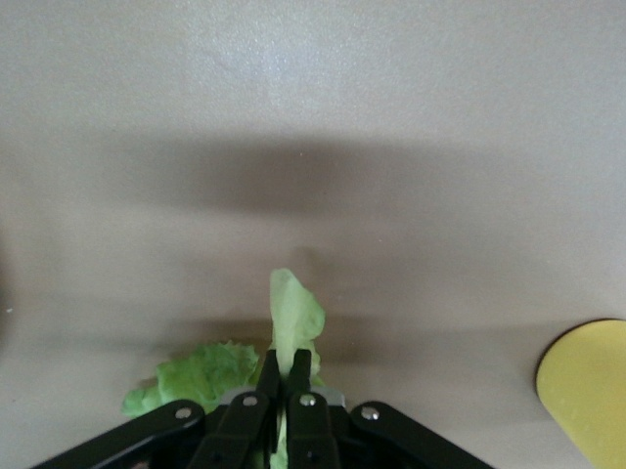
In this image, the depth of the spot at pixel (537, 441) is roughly 0.213 m.
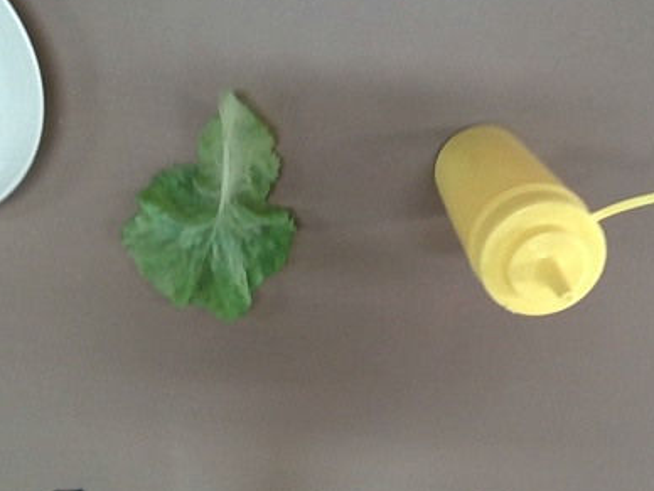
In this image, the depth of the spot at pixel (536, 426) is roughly 0.551 m.
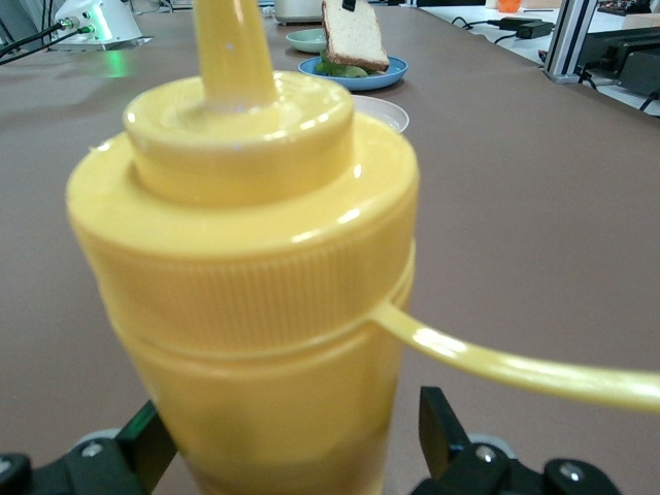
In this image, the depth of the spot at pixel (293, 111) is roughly 0.085 m.
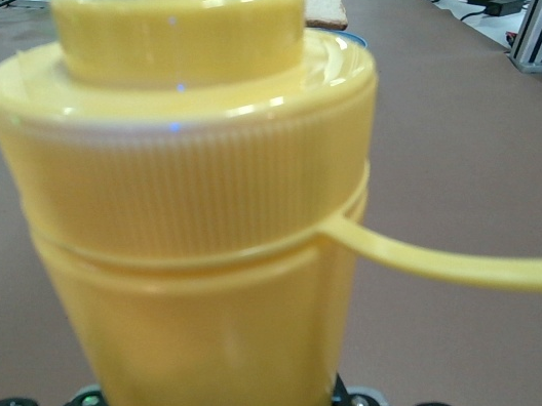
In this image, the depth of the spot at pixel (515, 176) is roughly 0.399 m.
